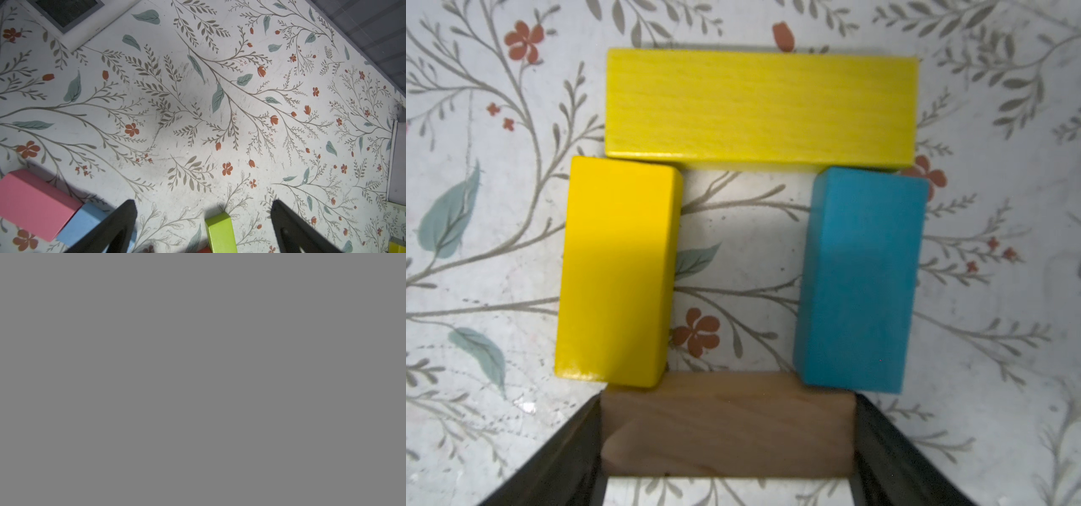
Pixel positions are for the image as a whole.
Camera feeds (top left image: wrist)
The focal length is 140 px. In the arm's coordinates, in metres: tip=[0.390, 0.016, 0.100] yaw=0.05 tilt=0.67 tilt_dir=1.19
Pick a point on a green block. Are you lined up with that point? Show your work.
Green block: at (219, 232)
Spot straight below the gripper: (181, 180)
Error right in the image ≈ 0.042 m
Error up in the image ≈ -0.056 m
Image right, in the arm's axes = (cos(yaw), sin(yaw)) = (cos(0.05), sin(0.05)) = (0.999, 0.050)
Image up, in the arm's axes = (-sin(yaw), cos(yaw)) = (-0.050, 0.999)
Move = error right × image right + error up × image up = 0.042 × (0.999, 0.050) + (-0.056) × (-0.050, 0.999) = (0.045, -0.054) m
Target = tip + move = (0.390, 0.016) + (0.045, -0.054) = (0.435, -0.038) m
Length of the move = √(0.045² + (-0.054)²) = 0.070 m
Lined up (within 0.02 m)? 0.070 ≥ 0.02, so no
